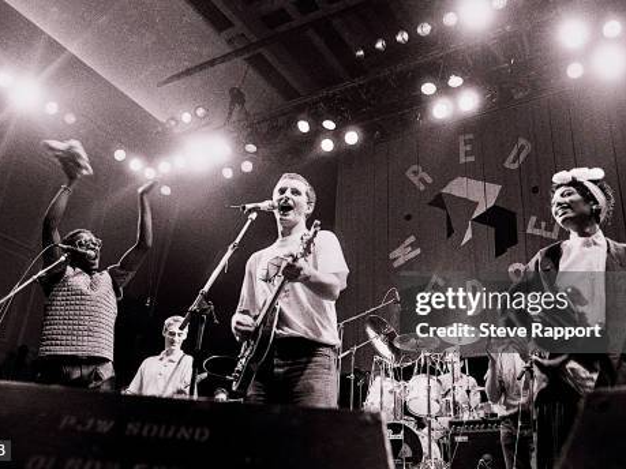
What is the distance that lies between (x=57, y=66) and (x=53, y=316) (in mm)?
6175

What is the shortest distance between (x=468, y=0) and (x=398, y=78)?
143 cm

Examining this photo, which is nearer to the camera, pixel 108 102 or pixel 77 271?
pixel 77 271

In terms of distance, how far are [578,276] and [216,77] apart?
24.6ft

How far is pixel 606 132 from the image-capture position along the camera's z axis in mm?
7206

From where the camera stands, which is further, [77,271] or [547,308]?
[77,271]

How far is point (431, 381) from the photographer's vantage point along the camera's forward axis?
6.89 meters

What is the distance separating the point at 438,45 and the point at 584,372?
252 inches

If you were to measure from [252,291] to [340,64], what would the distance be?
640cm

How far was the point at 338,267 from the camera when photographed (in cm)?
286

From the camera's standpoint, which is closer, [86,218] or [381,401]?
[381,401]

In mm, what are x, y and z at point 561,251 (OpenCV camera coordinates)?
(1175, 81, 2599)

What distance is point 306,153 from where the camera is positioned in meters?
9.16

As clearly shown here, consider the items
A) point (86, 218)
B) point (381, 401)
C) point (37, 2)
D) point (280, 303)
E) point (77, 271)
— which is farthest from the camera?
point (86, 218)

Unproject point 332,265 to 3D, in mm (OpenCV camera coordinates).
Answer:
(99, 159, 2872)

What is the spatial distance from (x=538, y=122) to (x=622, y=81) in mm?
1152

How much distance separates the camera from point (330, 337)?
2636 mm

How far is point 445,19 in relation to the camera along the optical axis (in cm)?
679

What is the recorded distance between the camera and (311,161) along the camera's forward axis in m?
9.67

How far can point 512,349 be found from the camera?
230 cm

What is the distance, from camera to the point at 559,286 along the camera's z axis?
2.42 metres

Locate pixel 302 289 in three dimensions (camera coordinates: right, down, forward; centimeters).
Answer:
(-5, 28, 282)

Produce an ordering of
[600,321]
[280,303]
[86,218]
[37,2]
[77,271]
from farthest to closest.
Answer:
[86,218] > [37,2] > [77,271] > [280,303] > [600,321]
